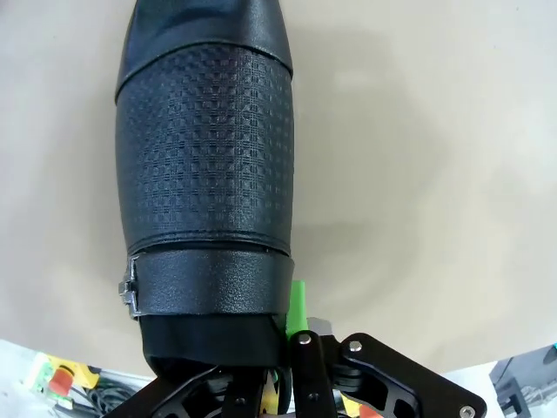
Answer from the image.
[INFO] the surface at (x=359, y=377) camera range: 4 inches.
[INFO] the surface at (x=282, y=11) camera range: 5 inches.
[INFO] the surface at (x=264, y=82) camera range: 5 inches.
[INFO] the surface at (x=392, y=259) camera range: 8 inches.
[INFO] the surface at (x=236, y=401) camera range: 3 inches.
